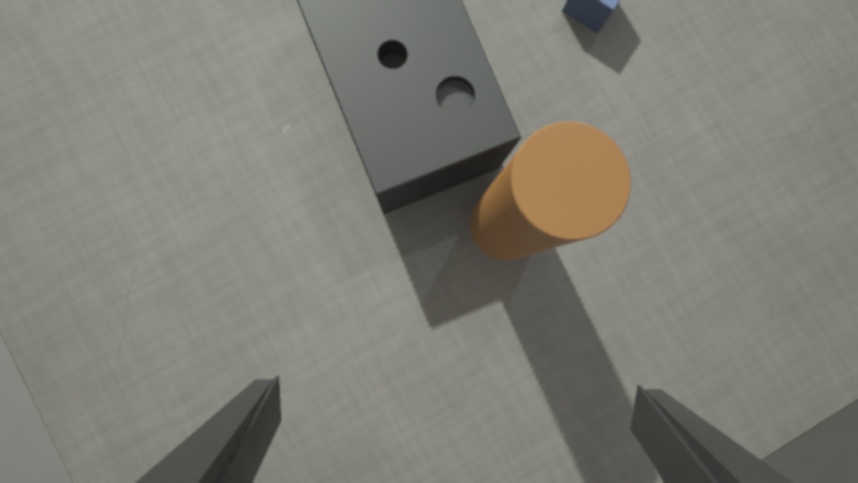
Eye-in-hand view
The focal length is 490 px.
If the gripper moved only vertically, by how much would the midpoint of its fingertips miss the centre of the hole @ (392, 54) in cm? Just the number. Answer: 9.8
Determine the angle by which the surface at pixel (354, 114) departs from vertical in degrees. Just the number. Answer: 89
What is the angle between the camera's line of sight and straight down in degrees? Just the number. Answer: 6
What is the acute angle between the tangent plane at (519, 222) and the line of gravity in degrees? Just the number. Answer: 0
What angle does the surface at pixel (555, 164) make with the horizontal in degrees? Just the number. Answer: 0
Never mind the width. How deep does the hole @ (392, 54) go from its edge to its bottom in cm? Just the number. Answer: 0.9
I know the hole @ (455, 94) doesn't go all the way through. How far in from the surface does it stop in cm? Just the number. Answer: 0.4
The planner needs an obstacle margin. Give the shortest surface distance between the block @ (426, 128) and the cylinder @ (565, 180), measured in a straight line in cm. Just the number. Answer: 0.7
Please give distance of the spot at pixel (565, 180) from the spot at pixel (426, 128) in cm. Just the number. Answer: 5.3
